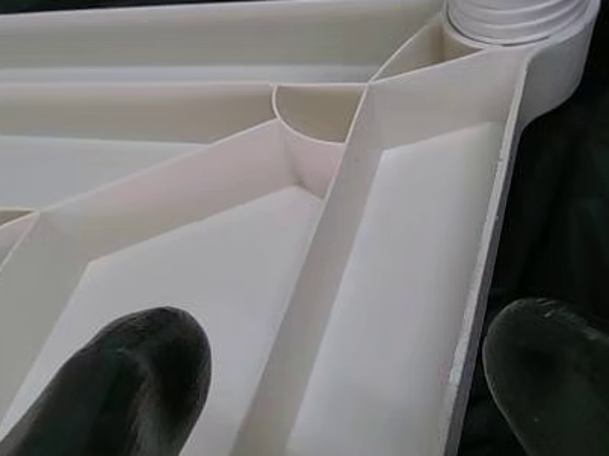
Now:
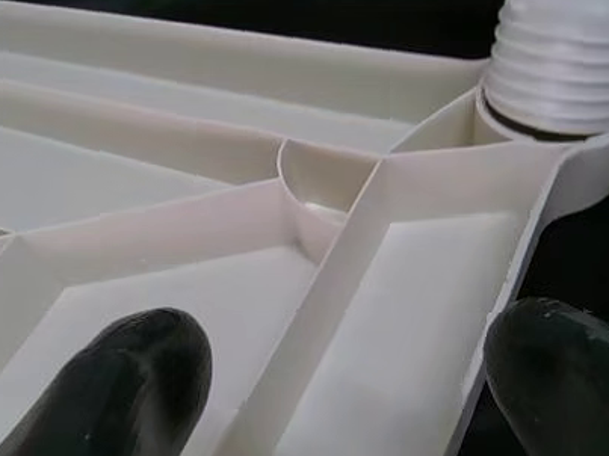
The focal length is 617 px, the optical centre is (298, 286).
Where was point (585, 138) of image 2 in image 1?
[546, 37]
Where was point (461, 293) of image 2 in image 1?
[456, 200]
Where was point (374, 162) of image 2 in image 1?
[359, 92]
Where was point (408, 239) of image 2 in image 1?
[399, 164]
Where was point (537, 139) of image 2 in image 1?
[502, 46]
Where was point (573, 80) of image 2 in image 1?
out of view
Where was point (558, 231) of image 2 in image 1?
[533, 140]
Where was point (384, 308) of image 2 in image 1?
[389, 226]
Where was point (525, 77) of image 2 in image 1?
out of view
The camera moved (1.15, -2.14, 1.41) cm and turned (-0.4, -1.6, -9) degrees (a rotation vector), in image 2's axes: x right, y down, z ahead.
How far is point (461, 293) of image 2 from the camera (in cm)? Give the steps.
Match in image 1: (456, 200)
Lens distortion: small
Without the rotation = (456, 200) rotated by (0.4, 1.6, 9) degrees = (487, 222)
Parallax in y = 222 − 293 = -71 px
Pixels from centre = 222 − 286 = -64 px
Depth = (focal length × move down − pixels from centre × move ahead) / parallax = (617 × (-2.14) − (-64) × 1.41) / (-71) = (-1320.38 − (-90.24)) / (-71) = -1230.14 / (-71) = 17.3 cm
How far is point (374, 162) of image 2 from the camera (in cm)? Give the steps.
Match in image 1: (359, 92)
Lens distortion: small
Without the rotation = (359, 92) rotated by (0.4, 1.6, 9) degrees = (407, 100)
Parallax in y = 100 − 162 = -62 px
Pixels from centre = 100 − 286 = -186 px
Depth = (focal length × move down − pixels from centre × move ahead) / parallax = (617 × (-2.14) − (-186) × 1.41) / (-62) = (-1320.38 − (-262.26)) / (-62) = -1058.12 / (-62) = 17.1 cm
